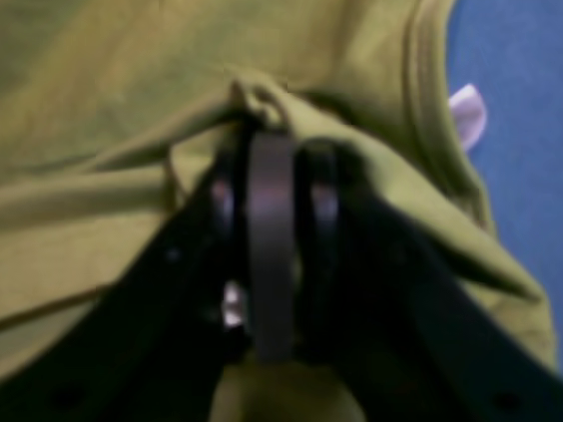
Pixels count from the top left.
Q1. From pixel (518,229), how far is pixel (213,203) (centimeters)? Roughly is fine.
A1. 8

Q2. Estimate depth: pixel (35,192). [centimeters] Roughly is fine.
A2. 15

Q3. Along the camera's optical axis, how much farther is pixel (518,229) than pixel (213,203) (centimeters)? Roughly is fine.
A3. 4

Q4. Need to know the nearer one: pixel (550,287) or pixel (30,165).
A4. pixel (550,287)

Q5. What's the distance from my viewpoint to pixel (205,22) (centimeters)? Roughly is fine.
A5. 14

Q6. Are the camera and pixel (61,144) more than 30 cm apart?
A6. No.

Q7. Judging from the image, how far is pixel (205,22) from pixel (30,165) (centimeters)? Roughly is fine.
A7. 6

